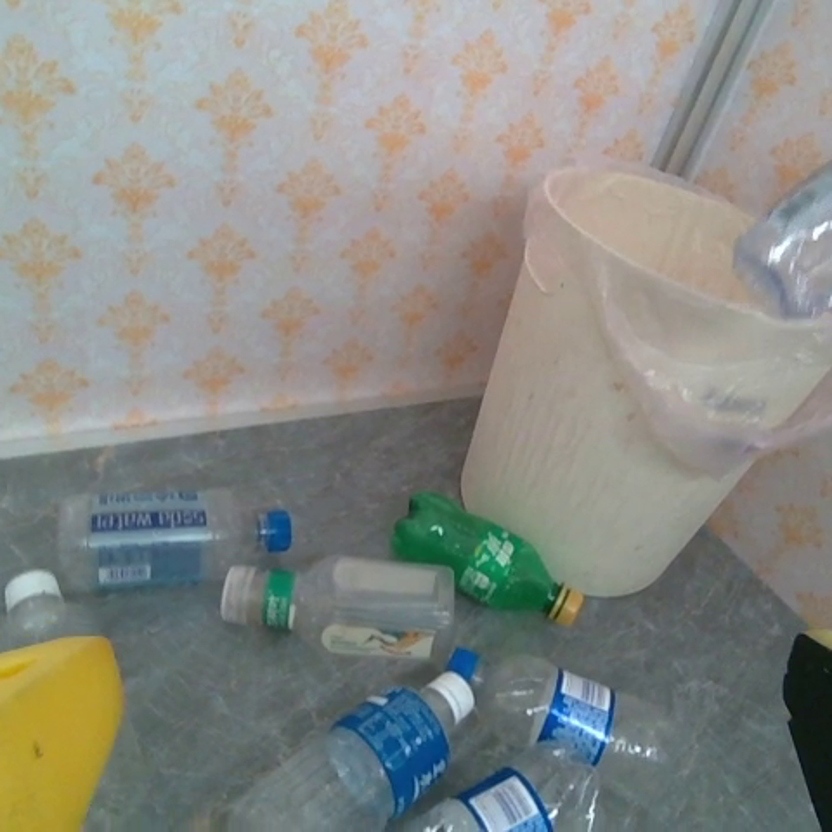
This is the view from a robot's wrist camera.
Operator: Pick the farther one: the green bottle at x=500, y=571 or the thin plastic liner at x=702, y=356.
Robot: The green bottle sits farther back.
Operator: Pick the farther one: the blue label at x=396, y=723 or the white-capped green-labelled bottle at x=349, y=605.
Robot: The white-capped green-labelled bottle sits farther back.
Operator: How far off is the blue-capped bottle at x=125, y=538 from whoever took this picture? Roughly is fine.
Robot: It's 46 cm away.
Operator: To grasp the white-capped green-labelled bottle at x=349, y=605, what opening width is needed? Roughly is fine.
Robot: Close to 7 cm.
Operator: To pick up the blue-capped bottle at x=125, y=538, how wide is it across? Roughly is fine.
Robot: Something like 7 cm.
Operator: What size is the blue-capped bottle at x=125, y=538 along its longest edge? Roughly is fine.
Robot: About 16 cm, I think.
